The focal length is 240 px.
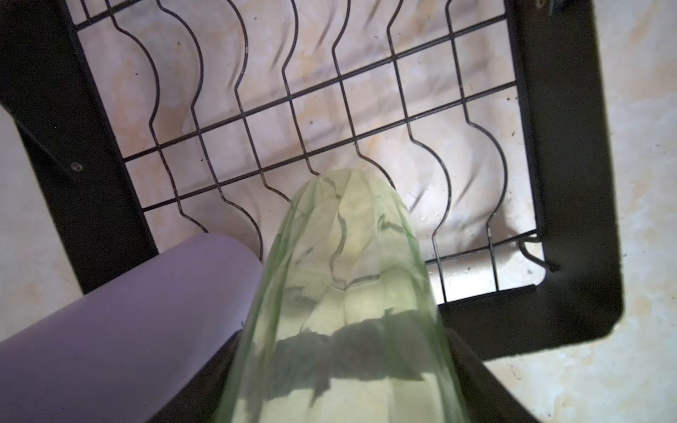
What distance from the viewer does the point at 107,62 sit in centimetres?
18.9

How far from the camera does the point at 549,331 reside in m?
0.128

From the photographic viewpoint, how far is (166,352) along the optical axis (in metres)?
0.094

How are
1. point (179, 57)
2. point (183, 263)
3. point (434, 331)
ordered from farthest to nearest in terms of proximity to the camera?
point (179, 57)
point (183, 263)
point (434, 331)

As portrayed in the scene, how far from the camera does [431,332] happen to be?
0.241 feet

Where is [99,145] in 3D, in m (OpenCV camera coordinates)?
(-0.169, -0.041, 0.165)

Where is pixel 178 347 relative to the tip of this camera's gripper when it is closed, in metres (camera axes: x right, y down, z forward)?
(-0.068, 0.003, 0.004)

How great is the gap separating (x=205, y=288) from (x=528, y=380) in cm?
25.8

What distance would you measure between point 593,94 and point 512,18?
6.1 cm

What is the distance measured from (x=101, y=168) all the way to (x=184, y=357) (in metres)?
0.147

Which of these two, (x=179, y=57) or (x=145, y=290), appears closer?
(x=145, y=290)

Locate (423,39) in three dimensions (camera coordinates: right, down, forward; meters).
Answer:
(0.053, -0.105, 0.158)

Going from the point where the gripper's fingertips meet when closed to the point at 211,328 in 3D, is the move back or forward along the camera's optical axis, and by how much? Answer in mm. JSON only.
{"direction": "forward", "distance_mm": 20}

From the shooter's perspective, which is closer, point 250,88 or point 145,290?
point 145,290

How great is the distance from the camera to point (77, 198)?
0.485ft

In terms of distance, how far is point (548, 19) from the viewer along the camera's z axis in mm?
115

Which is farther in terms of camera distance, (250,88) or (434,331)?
(250,88)

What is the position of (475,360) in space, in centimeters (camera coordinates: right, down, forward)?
(4.2, 4.5, 7.6)

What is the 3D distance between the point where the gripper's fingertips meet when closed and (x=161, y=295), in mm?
86

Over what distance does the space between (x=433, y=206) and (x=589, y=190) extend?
0.082 m

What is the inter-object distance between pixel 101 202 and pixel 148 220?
5.1 centimetres

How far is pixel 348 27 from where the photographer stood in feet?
0.530

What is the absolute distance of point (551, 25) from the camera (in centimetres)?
11.4

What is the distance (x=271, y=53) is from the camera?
17.1 centimetres

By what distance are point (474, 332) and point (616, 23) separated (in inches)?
8.02

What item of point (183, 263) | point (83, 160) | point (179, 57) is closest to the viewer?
point (183, 263)

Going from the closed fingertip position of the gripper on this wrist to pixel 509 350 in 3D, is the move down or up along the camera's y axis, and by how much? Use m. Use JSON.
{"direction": "down", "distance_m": 0.019}
